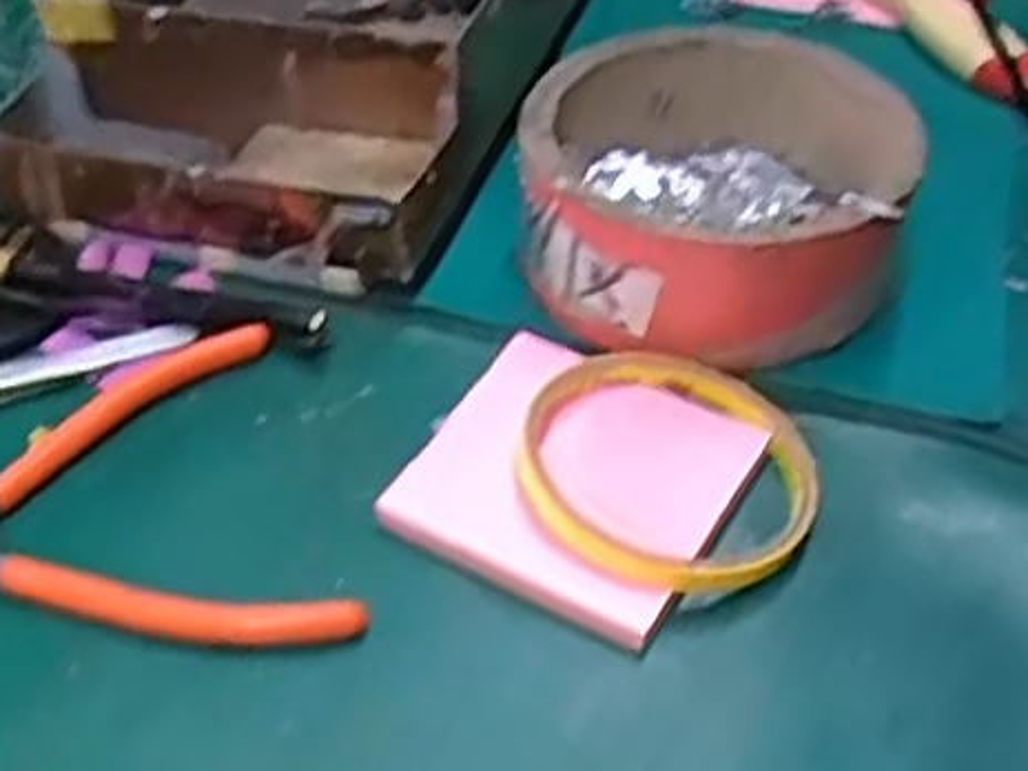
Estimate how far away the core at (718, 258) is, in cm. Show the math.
Edge pixels: (516, 163), (926, 163)
Physical size ≈ 13.4 cm
Apparent size = 926 - 516 = 410 px
Focal length ≈ 1400 px
Depth = focal length * physical size / apparent size = 1400 * 13.4 / 410 = 45.8 cm
